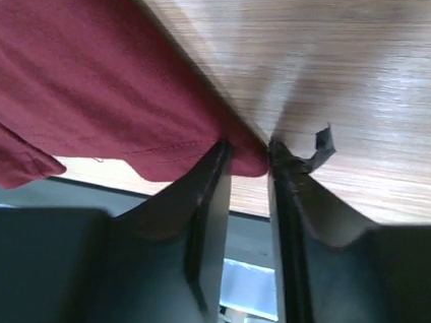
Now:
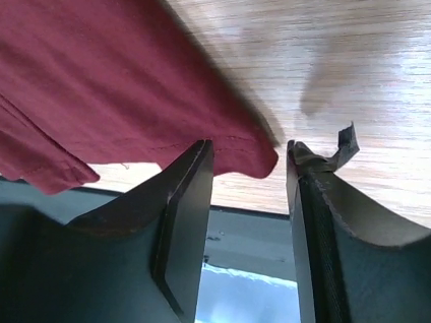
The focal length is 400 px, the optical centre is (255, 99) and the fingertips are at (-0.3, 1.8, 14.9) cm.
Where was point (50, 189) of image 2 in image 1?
[8, 183]
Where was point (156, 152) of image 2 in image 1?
[130, 155]
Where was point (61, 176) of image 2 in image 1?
[21, 168]
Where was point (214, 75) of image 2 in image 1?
[202, 86]
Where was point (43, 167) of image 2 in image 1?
out of view
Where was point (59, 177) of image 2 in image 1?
[19, 169]
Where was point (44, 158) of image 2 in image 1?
[1, 150]
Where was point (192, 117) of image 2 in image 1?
[170, 123]
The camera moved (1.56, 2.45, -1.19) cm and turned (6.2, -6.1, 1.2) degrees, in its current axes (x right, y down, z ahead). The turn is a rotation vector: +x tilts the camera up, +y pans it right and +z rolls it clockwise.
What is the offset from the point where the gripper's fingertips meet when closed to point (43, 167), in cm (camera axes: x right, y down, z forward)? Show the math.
Same point in image 1: out of view, so can't triangulate
Estimated depth ≈ 24.6 cm
Right of the camera ≈ -13.2 cm
Down from the camera ≈ 4.2 cm
From the fingertips = (right, down, depth) − fingertips = (-13.2, 4.2, 24.6) − (-0.3, 1.8, 14.9) = (-12.9, 2.4, 9.7) cm
Between the fingers? no
